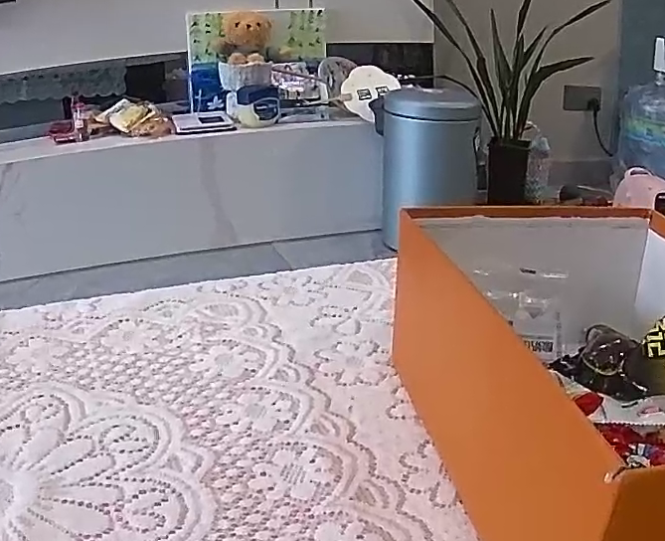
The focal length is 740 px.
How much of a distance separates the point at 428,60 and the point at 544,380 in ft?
6.778

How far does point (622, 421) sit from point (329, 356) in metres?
0.227

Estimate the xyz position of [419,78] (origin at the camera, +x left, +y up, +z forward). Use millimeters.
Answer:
(-280, 597, 2244)

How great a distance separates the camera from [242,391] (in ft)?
1.648

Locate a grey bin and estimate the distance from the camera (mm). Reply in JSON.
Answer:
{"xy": [428, 161], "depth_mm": 1814}

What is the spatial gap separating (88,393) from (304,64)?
65.94 inches

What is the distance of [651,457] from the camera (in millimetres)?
382

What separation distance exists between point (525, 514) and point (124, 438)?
0.259 metres

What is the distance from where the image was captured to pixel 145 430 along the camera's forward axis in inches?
18.03

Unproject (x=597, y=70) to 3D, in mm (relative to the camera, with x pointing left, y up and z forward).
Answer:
(-955, 730, 2474)

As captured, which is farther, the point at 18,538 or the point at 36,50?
the point at 36,50

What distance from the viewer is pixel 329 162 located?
193.0cm

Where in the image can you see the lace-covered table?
(3,460)

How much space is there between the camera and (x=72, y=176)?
1.708m

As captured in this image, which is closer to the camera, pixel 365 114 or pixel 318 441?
pixel 318 441

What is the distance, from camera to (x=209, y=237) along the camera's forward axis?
1888 millimetres

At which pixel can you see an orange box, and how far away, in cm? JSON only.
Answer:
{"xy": [482, 378], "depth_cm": 36.1}

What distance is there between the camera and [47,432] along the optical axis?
451mm

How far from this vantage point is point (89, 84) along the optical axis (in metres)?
1.918

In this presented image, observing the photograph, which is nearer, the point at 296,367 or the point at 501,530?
the point at 501,530
